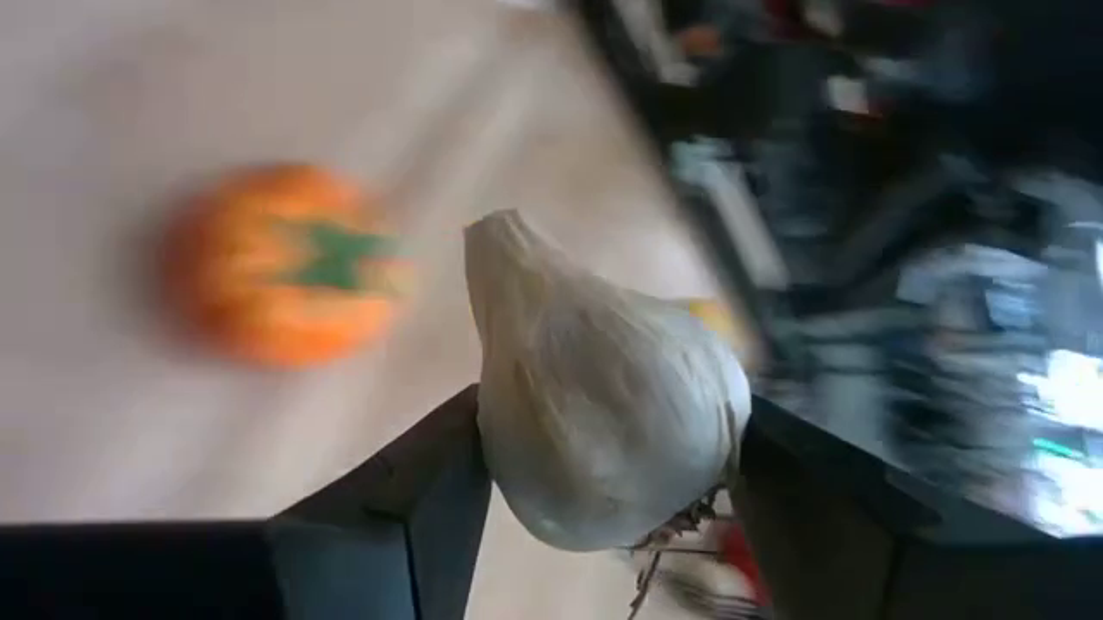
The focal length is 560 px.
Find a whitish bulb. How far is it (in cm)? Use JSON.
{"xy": [604, 422], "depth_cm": 8.5}
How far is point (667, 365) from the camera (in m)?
0.086
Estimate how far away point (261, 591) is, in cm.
3.6
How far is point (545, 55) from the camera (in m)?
0.458
